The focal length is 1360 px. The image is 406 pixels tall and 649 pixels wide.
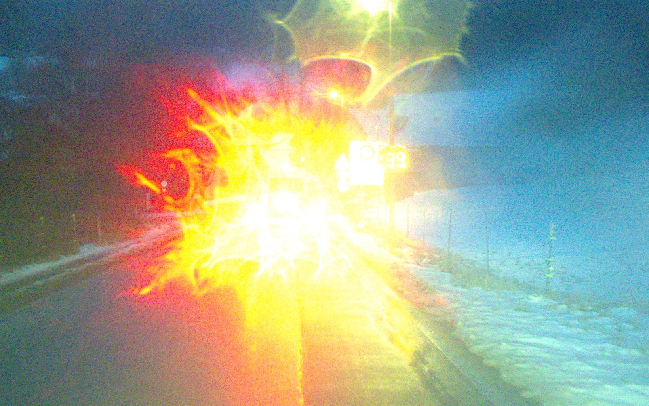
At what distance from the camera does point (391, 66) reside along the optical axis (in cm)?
5006

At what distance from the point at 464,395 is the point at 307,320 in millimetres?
5891

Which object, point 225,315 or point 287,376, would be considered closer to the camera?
point 287,376

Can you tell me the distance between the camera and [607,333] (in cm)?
1412

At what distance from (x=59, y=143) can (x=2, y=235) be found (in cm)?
335

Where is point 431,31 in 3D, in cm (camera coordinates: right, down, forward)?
(393, -625, 4978)

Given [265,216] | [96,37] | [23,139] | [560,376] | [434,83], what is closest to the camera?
[560,376]

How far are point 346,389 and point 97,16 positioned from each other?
62417 mm

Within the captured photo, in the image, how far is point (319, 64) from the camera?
50.0 meters

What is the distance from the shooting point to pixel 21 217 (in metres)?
35.5

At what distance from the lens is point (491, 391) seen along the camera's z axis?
9727 millimetres

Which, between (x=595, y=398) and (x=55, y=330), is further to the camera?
(x=55, y=330)

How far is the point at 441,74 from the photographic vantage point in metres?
50.2

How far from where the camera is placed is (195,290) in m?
19.7

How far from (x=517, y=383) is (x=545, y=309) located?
619 centimetres

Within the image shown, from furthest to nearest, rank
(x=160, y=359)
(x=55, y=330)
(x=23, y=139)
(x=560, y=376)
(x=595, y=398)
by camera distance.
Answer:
(x=23, y=139)
(x=55, y=330)
(x=160, y=359)
(x=560, y=376)
(x=595, y=398)

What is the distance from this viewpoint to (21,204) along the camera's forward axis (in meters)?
35.0

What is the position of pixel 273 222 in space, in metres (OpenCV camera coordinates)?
(-1.11, 0.43, 29.63)

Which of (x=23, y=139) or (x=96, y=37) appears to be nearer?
(x=23, y=139)

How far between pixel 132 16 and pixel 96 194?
79.0 feet

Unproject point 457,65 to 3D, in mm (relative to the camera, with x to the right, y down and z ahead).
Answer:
(4880, -5014, 49917)

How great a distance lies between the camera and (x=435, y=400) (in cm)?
927

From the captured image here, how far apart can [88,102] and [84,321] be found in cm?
5685
